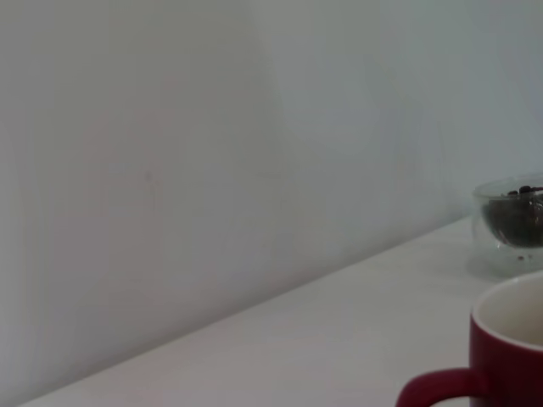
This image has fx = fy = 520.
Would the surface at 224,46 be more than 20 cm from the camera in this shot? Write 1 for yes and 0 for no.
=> 1
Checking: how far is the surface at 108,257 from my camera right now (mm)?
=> It's 491 mm away.
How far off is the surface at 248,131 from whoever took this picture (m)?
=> About 0.559 m.
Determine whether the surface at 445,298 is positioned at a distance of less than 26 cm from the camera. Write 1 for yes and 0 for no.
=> 0
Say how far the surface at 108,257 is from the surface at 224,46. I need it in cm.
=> Roughly 24.3 cm in a straight line.
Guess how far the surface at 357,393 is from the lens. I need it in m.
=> The camera is 0.365 m from the surface at 357,393.
